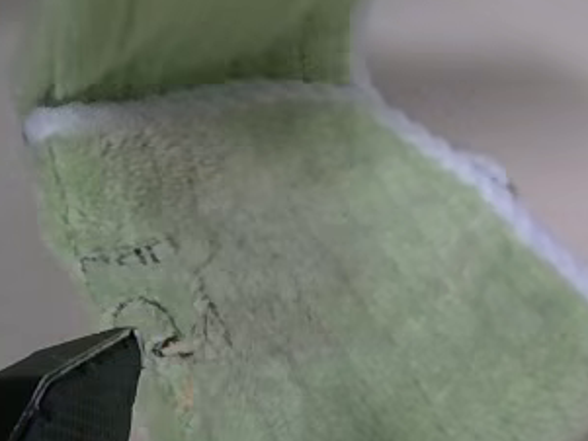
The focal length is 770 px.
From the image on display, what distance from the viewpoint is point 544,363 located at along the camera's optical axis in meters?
0.206

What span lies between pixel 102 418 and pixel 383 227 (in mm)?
163

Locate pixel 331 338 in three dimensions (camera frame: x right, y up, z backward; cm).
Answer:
(1.1, -3.3, -21.3)

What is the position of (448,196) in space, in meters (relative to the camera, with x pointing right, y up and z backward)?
(0.051, 0.008, -0.253)

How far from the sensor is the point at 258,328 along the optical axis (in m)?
0.215

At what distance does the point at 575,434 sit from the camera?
0.189m

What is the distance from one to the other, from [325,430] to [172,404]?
4.1 cm

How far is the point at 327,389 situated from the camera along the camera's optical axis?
0.664ft

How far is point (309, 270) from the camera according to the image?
0.749ft

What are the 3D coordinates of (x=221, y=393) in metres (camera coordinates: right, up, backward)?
(-0.019, -0.046, -0.203)

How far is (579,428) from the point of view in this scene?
19.1cm

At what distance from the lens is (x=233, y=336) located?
0.214 metres

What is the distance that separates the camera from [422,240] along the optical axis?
0.784 feet

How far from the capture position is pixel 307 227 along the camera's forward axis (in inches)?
9.39
